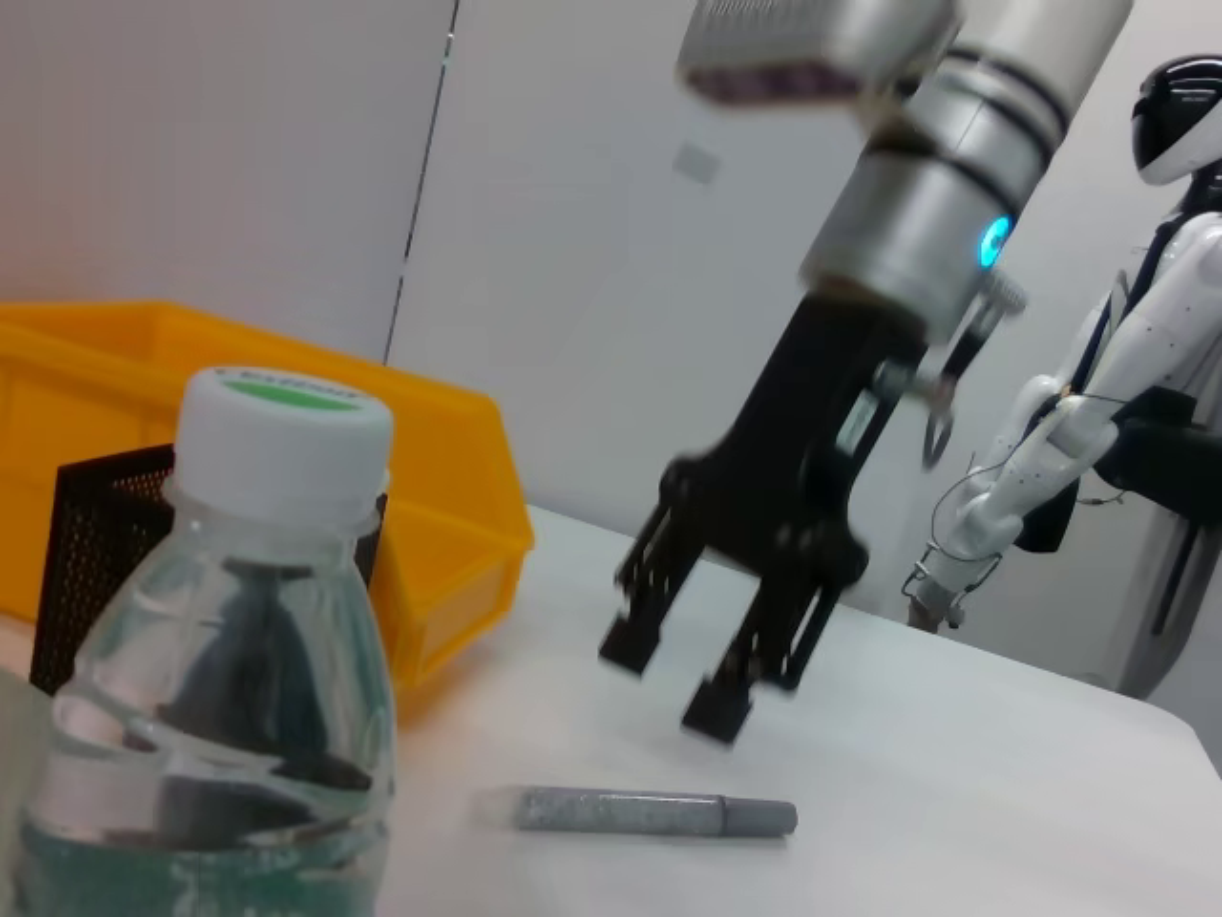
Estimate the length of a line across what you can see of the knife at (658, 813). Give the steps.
True size ~ 12.5 cm
Opposite edges: (477, 806), (796, 819)
Size in pixels = sqrt((796 - 477)**2 + (819 - 806)**2) = 319 px
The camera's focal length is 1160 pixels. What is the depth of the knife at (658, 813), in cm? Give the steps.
Depth = focal length * true size / size in pixels = 1160 * 12.5 / 319 = 45.5 cm
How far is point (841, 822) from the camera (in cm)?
47.3
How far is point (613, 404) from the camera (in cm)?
83.3
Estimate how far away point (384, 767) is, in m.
0.198
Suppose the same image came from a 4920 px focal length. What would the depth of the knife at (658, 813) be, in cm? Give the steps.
Depth = focal length * true size / size in pixels = 4920 * 12.5 / 319 = 192.8 cm
